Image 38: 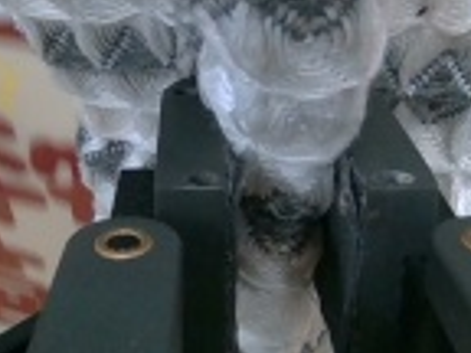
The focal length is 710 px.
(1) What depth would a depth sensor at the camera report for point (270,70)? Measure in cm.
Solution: 7.6cm
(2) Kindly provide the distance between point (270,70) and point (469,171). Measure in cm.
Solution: 3.7cm
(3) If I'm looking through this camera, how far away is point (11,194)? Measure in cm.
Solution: 21.9cm
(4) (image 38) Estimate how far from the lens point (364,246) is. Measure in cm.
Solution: 7.8cm
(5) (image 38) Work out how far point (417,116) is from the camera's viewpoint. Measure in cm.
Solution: 9.5cm
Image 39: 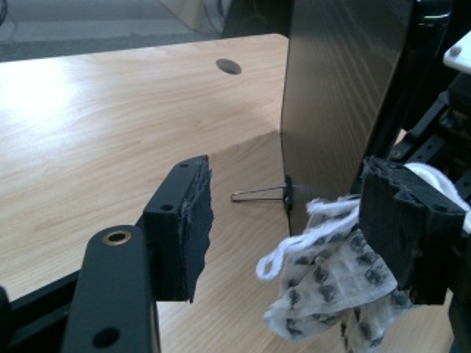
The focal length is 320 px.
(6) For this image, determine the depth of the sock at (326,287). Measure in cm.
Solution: 17.2cm
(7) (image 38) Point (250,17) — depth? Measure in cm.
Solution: 7.2cm
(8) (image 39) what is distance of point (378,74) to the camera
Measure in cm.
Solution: 13.0cm
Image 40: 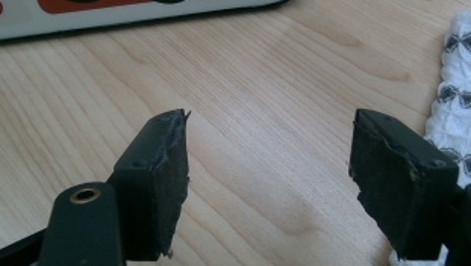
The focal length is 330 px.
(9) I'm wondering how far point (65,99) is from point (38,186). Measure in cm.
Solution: 5.1cm
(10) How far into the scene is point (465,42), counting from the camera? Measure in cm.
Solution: 16.7cm
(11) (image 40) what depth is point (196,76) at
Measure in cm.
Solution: 18.8cm
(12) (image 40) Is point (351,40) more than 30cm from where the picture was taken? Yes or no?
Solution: no
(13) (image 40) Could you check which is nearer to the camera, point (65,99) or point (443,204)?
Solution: point (443,204)
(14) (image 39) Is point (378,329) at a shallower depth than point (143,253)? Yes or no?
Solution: no
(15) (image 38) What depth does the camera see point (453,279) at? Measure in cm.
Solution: 6.9cm
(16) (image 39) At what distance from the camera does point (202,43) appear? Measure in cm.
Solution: 61.3cm
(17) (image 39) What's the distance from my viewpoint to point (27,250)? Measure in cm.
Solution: 28.2cm
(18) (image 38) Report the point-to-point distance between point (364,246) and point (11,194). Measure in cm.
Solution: 16.4cm
